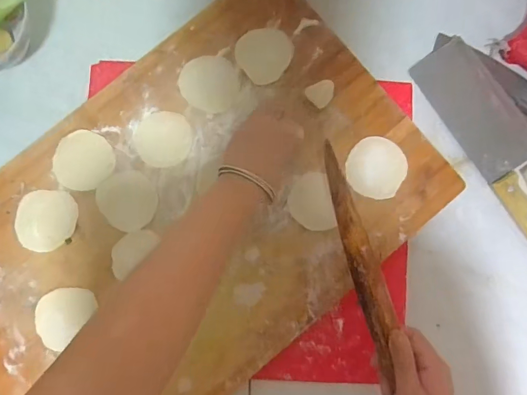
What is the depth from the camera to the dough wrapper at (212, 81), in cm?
47.1
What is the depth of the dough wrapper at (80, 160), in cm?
45.5
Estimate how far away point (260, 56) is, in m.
0.47
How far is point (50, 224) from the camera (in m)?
0.45
